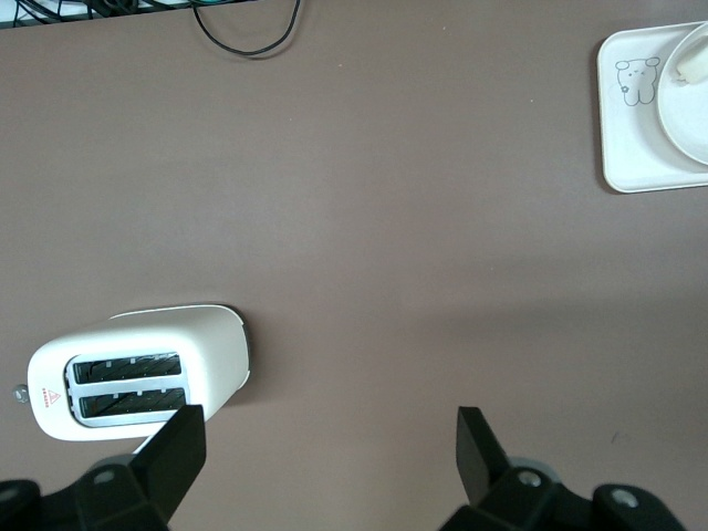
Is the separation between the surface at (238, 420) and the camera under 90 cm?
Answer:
Yes.
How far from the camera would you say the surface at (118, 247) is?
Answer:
Approx. 64.5 cm.
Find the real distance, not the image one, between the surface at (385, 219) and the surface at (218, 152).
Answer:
Approx. 26.5 cm.
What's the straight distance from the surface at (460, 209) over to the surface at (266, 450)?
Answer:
Approx. 47.1 cm.
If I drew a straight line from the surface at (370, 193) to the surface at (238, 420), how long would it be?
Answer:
Approx. 40.2 cm.
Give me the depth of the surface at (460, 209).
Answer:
Approx. 62.2 cm.
